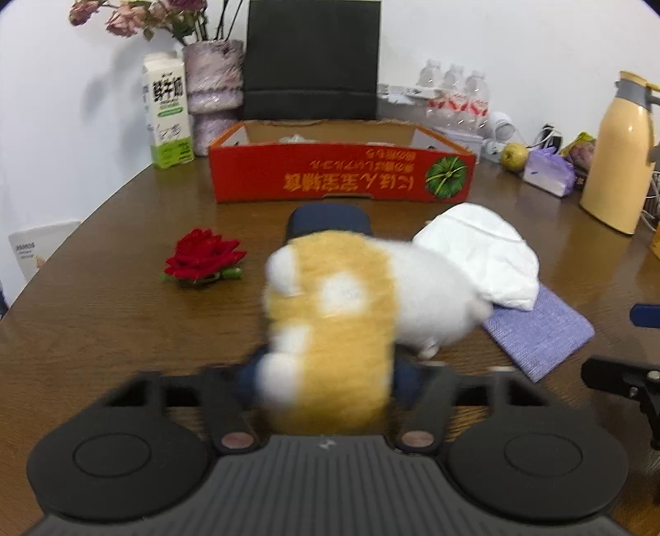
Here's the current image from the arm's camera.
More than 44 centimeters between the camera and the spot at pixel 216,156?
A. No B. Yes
A
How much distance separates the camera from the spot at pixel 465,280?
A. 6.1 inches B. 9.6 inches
A
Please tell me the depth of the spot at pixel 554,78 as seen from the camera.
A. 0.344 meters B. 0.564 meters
B
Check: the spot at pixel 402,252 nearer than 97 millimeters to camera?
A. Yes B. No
B
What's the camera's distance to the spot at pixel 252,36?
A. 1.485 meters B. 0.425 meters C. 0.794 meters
B
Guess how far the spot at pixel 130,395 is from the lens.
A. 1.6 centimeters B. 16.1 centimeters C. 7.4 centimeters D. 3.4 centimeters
C
